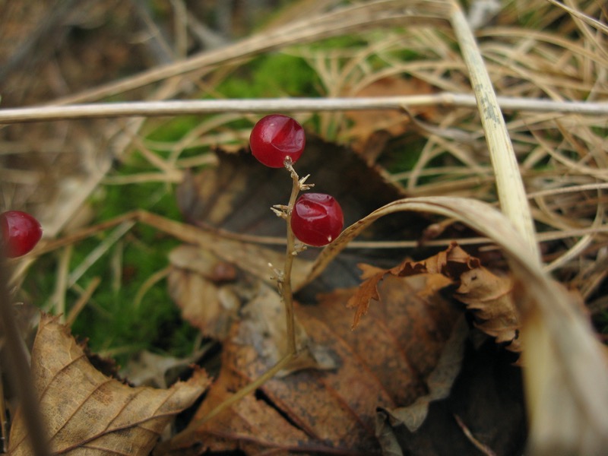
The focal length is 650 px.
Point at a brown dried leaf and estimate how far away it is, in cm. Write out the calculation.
Location: (407, 267)
Opposite edges: (346, 304), (473, 257)
Apparent span = √((473 - 346)² + (304 - 257)²) = 135 px
Actual span ≈ 1.7 cm
Depth = focal length × actual span / apparent span = 650 × 1.7 / 135 = 8.2 cm
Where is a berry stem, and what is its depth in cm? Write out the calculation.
Location: (285, 300)
Opposite edges: (187, 437), (310, 184)
Apparent span = √((310 - 187)² + (437 - 184)²) = 281 px
Actual span ≈ 3.3 cm
Depth = focal length × actual span / apparent span = 650 × 3.3 / 281 = 7.6 cm
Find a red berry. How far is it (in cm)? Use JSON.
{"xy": [277, 140], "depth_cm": 7.5}
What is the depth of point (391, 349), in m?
0.090
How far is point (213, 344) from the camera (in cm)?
10.1
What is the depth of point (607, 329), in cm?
9.1
